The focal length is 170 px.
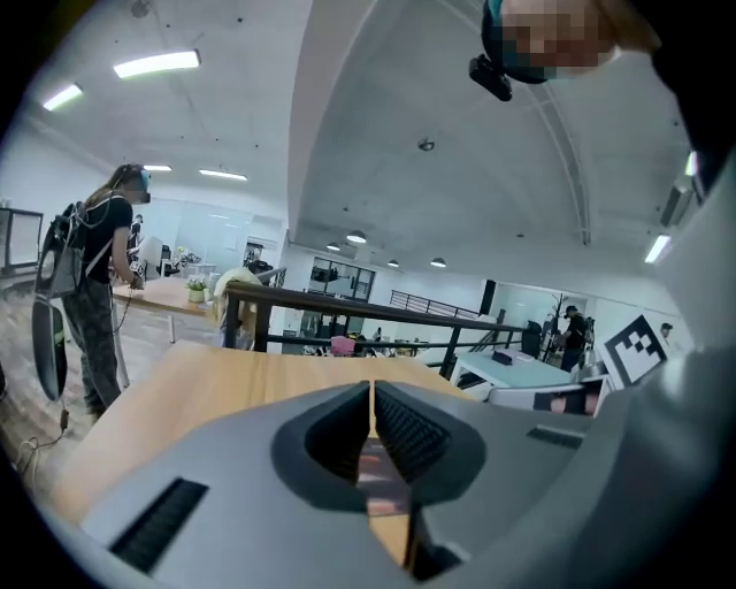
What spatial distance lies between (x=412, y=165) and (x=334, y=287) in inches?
214.74

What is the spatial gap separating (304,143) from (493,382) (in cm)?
229.6

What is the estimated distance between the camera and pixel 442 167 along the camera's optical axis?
8.374ft

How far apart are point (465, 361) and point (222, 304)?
1.535 meters

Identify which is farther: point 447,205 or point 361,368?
point 447,205

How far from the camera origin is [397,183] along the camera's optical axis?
132.34 inches

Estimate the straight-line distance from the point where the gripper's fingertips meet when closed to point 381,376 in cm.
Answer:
67.1

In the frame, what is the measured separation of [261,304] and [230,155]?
190.92 inches

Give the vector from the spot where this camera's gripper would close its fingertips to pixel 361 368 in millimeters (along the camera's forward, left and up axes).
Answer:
(626, 39, -279)

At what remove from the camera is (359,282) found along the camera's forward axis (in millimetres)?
7523

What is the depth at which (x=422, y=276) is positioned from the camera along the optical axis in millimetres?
7358

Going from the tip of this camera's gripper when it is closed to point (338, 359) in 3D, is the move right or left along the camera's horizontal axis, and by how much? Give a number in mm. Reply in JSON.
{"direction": "left", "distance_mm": 149}

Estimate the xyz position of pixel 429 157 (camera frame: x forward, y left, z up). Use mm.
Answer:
(2398, -1033, 2342)

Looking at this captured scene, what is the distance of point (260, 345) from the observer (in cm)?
72.9

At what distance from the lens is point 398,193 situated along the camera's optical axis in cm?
373.6

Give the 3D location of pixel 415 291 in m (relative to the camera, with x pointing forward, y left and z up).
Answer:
(7.408, -2.056, 0.124)

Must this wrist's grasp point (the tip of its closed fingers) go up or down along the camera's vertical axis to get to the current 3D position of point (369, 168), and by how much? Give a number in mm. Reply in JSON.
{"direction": "up", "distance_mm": 2626}

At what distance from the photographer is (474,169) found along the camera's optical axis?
2332mm

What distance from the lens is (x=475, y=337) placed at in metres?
3.934

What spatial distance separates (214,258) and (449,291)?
301.47 inches

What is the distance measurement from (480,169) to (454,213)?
1621 millimetres

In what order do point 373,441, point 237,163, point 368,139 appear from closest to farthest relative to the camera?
point 373,441 → point 368,139 → point 237,163

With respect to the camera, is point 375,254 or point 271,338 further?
point 375,254

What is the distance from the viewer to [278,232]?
4.669 meters

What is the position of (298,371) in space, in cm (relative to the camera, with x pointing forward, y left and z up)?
(59.3, 26.4, -28.8)

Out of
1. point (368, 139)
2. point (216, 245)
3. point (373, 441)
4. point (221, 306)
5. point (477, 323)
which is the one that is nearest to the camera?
point (373, 441)

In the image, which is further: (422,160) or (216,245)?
(216,245)
